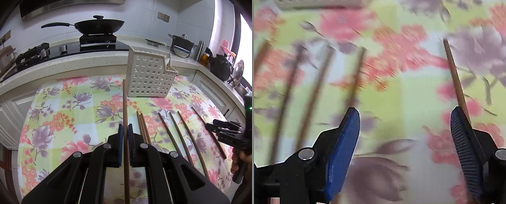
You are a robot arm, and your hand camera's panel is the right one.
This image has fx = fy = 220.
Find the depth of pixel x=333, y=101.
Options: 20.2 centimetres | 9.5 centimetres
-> 20.2 centimetres
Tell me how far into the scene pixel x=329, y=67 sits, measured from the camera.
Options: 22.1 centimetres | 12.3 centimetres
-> 22.1 centimetres
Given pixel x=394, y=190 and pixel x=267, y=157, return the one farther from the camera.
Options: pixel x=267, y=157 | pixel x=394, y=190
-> pixel x=267, y=157
